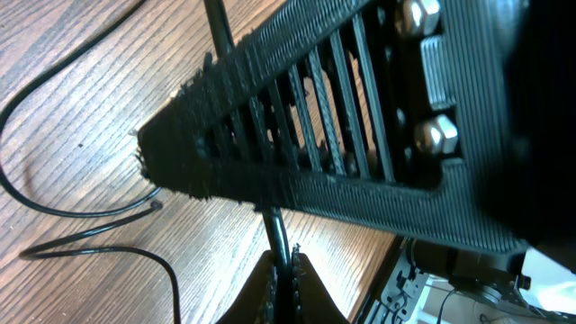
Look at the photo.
Need the camera-distance difference: the surface at (391, 286) minus the surface at (469, 247).

About 351 millimeters

what is distance of the surface at (186, 263) to the camera

About 308 millimeters

What's the spatial distance between the surface at (533, 251) and the surface at (391, 286)?

About 174 millimeters

Is the surface at (168, 265) more remote from the camera than the surface at (240, 14)? (Y/N)

N

Between the surface at (145, 274) and the surface at (168, 265), what's the distance?

About 22 millimeters

Depth to the surface at (533, 251), please.

About 291 millimeters

Find the depth of the surface at (145, 274).

About 290 millimeters

